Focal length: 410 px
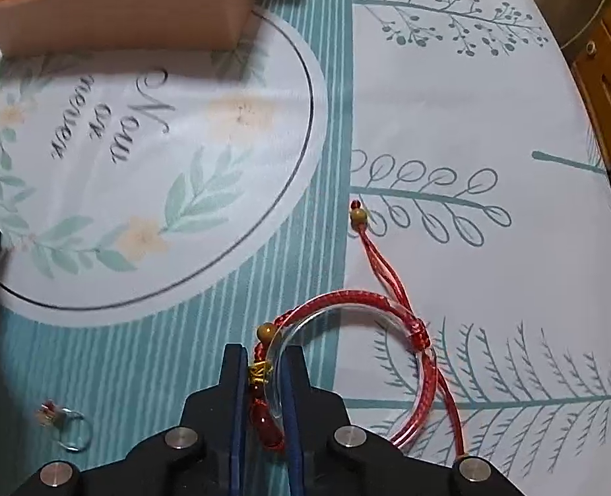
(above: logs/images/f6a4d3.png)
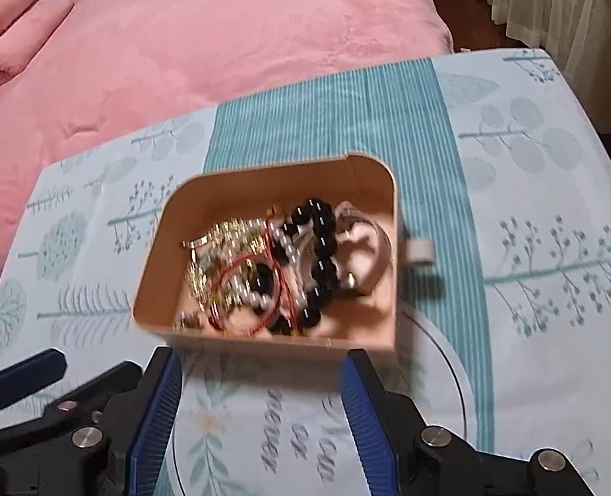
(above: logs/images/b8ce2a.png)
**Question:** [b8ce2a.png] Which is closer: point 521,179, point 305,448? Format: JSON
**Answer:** {"estimate": "point 305,448"}

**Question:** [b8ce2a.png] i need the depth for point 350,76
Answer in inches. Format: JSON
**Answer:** {"estimate_in": 15.1}

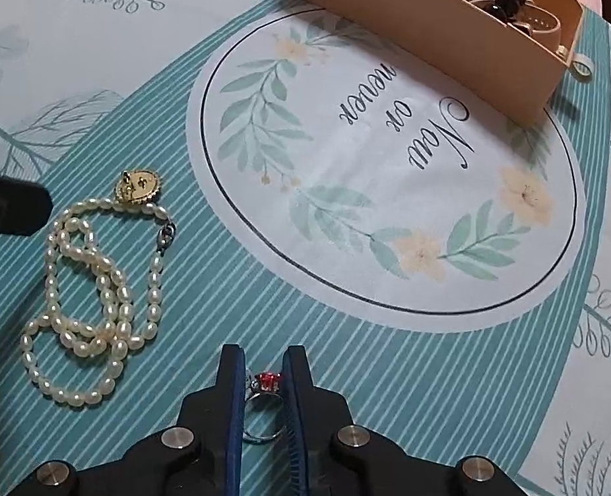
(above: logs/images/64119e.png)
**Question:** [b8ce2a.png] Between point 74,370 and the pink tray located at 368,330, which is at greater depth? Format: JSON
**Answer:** {"estimate": "point 74,370"}

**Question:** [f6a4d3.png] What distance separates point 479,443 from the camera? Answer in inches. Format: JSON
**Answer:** {"estimate_in": 5.0}

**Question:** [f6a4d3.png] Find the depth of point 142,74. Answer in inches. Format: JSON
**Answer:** {"estimate_in": 7.2}

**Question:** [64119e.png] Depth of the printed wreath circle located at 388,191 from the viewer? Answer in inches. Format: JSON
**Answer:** {"estimate_in": 6.5}

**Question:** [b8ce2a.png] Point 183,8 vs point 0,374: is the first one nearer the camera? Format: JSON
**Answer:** {"estimate": false}

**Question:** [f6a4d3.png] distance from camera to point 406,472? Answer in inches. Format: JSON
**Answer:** {"estimate_in": 2.7}

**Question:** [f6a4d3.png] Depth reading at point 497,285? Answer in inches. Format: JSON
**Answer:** {"estimate_in": 5.9}

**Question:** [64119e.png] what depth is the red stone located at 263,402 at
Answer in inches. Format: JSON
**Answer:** {"estimate_in": 4.9}

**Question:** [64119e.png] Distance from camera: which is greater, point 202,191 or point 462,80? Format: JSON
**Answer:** {"estimate": "point 462,80"}

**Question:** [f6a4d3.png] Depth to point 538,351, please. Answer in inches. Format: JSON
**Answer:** {"estimate_in": 5.5}

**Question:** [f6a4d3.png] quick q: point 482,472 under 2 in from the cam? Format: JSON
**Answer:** {"estimate": false}

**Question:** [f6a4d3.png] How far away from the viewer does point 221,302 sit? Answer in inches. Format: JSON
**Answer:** {"estimate_in": 5.7}

